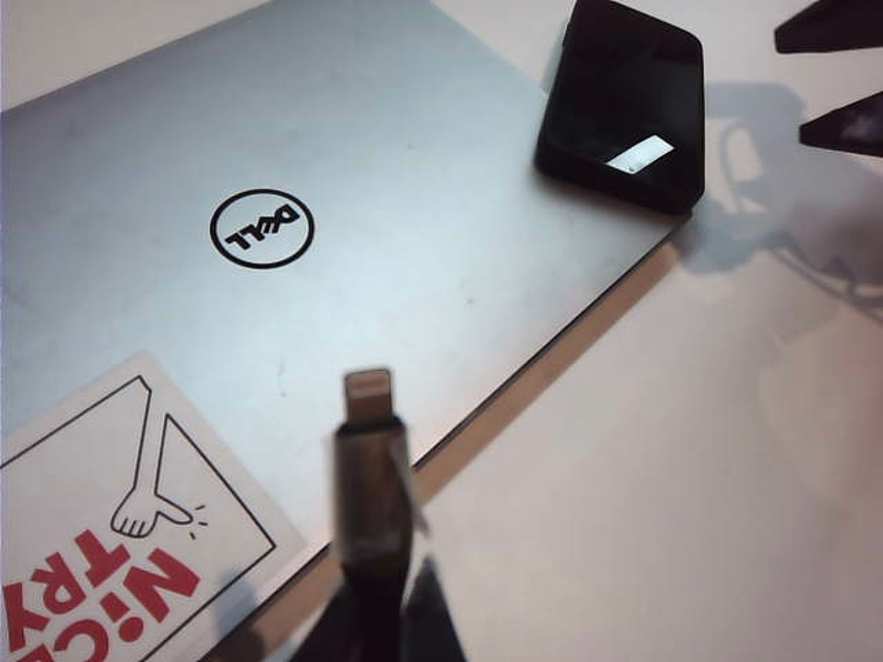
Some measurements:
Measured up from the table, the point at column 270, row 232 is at 0.020 meters.
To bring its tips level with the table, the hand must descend 0.129 meters.
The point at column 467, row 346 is 0.019 meters above the table.
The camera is 0.230 meters above the table.
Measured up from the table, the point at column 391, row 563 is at 0.148 meters.
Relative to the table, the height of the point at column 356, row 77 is 0.020 meters.
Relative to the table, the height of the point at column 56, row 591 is 0.020 meters.
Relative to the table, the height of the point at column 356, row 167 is 0.020 meters.
